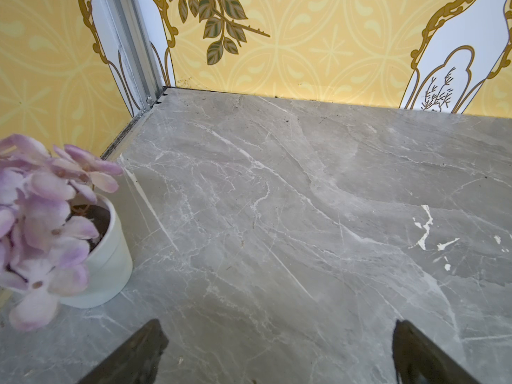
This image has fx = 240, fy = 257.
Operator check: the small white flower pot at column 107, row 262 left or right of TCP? For the small white flower pot, it's left.
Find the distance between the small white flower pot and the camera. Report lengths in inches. That's 6.3 inches.
